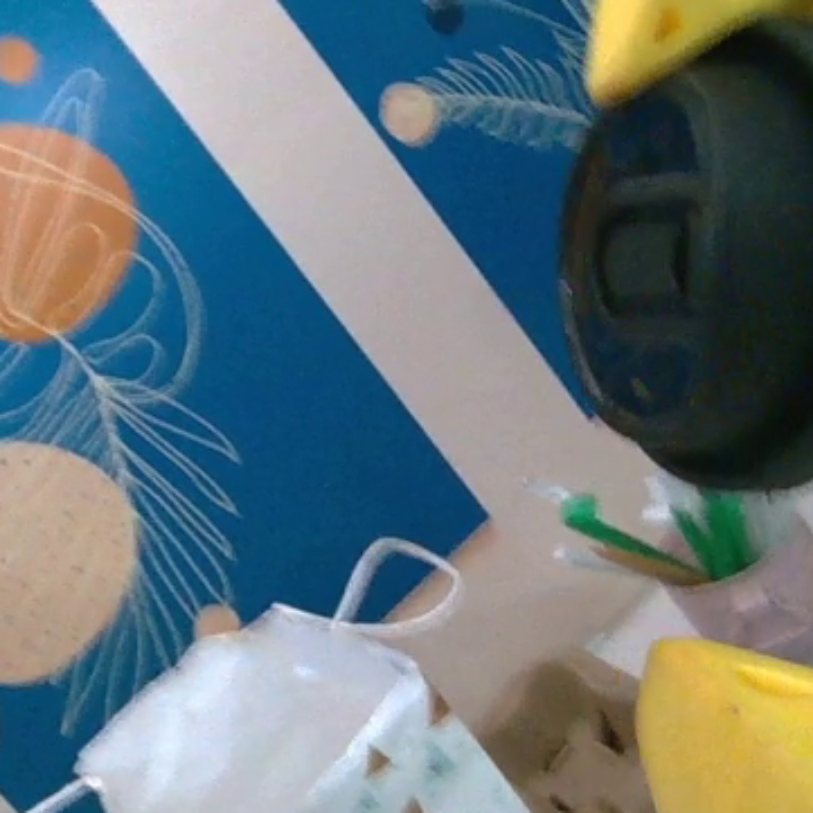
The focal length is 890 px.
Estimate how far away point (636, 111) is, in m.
0.16
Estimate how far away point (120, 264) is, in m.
0.68
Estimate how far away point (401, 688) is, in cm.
32.4
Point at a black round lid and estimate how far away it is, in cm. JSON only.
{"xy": [744, 215], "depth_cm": 13.4}
